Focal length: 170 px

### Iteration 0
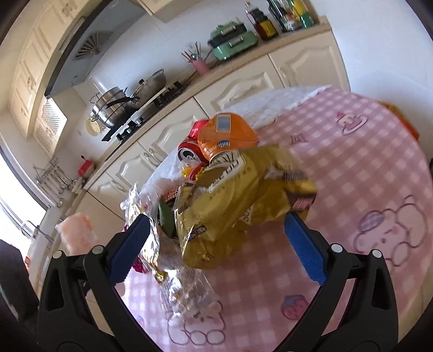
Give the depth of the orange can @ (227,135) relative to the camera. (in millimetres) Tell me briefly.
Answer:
The camera is 251 millimetres from the orange can @ (227,135).
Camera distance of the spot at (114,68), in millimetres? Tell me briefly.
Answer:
Maybe 1046 millimetres.
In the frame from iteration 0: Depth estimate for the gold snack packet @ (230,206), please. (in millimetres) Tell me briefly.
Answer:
About 109 millimetres.

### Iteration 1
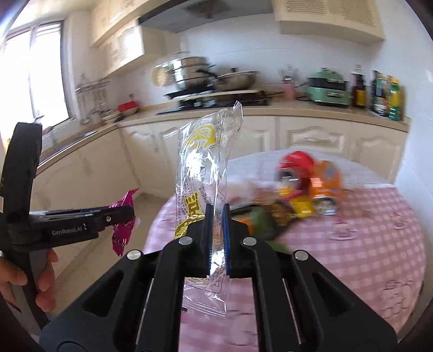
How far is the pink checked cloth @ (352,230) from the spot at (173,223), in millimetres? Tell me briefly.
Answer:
I'd say 323 millimetres.
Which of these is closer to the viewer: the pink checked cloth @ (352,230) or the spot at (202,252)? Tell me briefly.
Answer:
I'd say the spot at (202,252).
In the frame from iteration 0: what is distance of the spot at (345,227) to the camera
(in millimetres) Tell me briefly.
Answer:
109 millimetres.
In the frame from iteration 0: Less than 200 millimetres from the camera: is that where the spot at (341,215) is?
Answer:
Yes
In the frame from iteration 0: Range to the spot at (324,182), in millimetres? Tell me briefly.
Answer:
153 millimetres.
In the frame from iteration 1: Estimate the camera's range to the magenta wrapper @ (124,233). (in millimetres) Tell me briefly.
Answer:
161 millimetres.
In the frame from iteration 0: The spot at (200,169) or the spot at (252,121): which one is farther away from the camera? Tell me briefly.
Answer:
The more distant is the spot at (252,121).
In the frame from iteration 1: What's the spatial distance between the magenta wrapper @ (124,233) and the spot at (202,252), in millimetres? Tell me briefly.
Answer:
Looks like 134 millimetres.
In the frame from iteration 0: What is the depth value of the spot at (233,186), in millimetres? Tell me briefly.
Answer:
Estimated at 110 millimetres.
